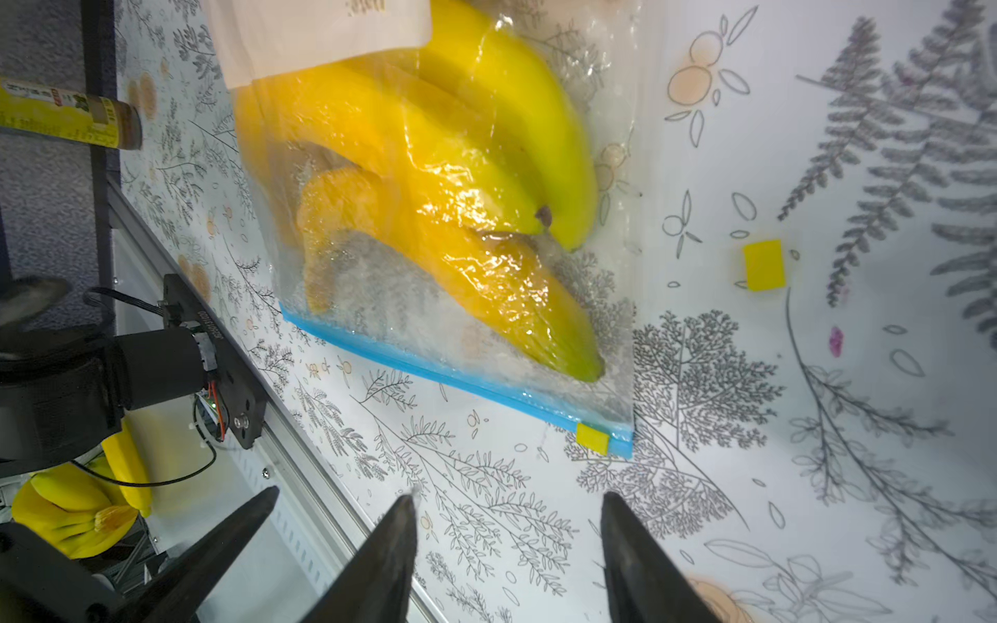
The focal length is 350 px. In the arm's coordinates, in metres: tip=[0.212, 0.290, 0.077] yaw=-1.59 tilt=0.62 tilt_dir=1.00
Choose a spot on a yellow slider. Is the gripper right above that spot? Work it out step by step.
Yellow slider: pixel (593, 438)
Spot straight below the gripper: (580, 425)
Error right in the image: about 0.006 m
Error up in the image: about -0.004 m
Image right, in the arm's axes = (cos(yaw), sin(yaw)) = (cos(-1.59), sin(-1.59)) = (-0.019, -1.000)
Image up, in the arm's axes = (-sin(yaw), cos(yaw)) = (1.000, -0.019)
Move = error right * image right + error up * image up = 0.006 * (-0.019, -1.000) + (-0.004) * (1.000, -0.019) = (-0.004, -0.006) m
Target = tip + move = (0.212, 0.290) + (-0.004, -0.006) = (0.208, 0.284) m
Distance to move = sqrt((-0.004)^2 + (-0.006)^2) = 0.007 m
Lined up (within 0.02 m)? 0.007 < 0.02, so yes
